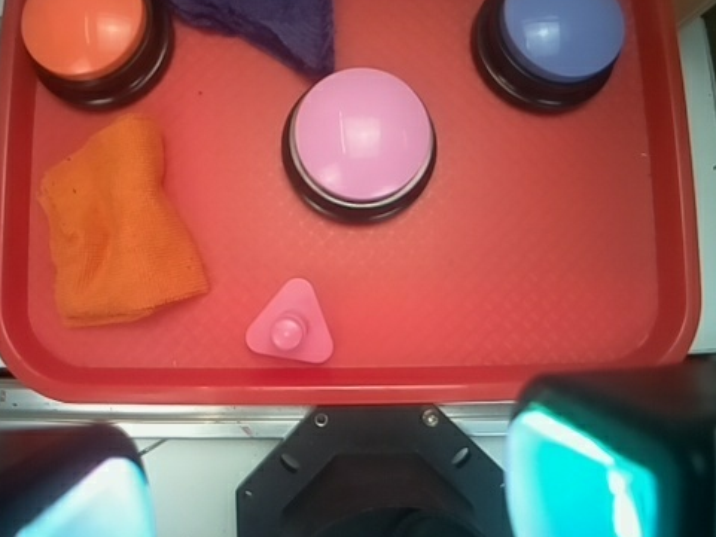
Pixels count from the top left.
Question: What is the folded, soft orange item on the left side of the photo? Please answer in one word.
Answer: Cloth

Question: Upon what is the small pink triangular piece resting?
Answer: A red tray

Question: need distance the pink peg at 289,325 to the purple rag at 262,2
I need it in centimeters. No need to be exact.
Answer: The distance from the pink peg at 289,325 to the purple rag at 262,2 is 18 centimetres.

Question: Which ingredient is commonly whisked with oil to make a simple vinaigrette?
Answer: Vinegar

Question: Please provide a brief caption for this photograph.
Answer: Colorful round buttons, cloths and a pink triangular piece are arranged on a red tray.

